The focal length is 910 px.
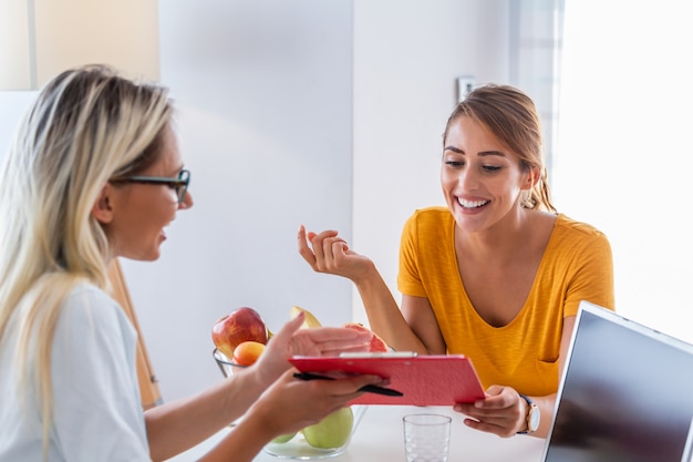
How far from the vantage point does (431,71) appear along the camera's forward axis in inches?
122

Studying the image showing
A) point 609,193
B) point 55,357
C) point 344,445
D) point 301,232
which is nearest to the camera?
point 55,357

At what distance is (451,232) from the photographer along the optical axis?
2.14 m

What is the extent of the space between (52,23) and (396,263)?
1263 millimetres

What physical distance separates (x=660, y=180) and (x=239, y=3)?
1628 millimetres

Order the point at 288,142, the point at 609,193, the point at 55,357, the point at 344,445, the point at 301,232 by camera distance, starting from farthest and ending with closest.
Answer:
the point at 609,193 > the point at 288,142 > the point at 301,232 > the point at 344,445 > the point at 55,357

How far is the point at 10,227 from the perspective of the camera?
1.17 meters

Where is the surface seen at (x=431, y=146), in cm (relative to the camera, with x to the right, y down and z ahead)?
(29, -29, 315)

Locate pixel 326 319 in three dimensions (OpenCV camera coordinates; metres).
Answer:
(-0.06, 0.26, 2.66)

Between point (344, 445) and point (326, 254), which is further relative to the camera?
point (326, 254)

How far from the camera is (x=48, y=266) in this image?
114 cm

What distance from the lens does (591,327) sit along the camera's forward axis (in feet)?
4.36

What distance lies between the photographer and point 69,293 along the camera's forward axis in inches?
42.9

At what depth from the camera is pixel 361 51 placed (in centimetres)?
261

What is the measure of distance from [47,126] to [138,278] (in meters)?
1.81

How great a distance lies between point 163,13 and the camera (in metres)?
2.72

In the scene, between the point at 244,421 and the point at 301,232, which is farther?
the point at 301,232

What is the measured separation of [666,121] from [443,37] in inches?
33.3

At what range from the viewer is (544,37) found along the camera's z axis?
344 cm

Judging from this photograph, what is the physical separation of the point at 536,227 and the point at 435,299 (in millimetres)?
278

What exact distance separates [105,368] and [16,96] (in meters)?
2.12

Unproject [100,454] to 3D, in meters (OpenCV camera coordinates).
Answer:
(-0.29, 0.26, 1.06)

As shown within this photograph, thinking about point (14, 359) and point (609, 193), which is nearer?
point (14, 359)
